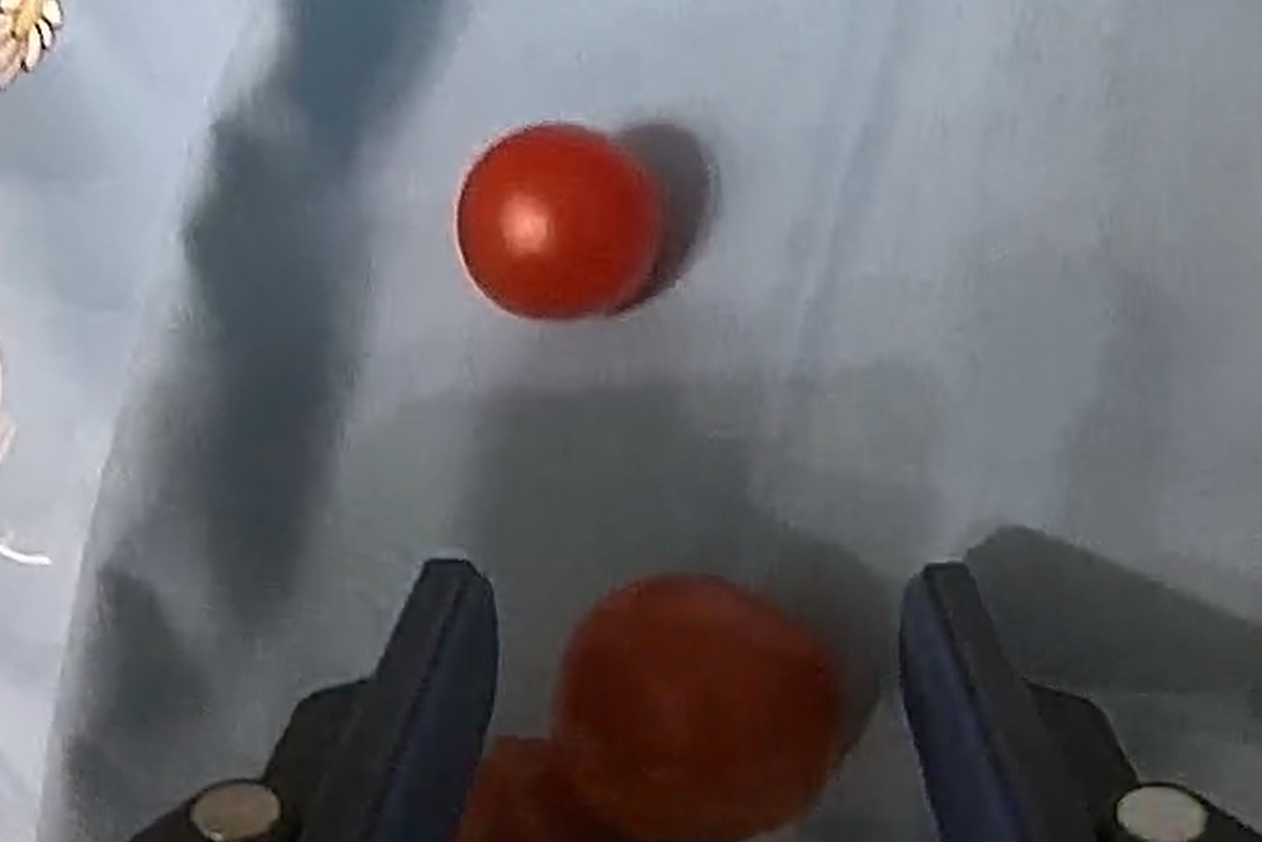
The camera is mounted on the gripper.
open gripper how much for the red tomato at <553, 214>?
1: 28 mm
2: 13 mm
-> 1
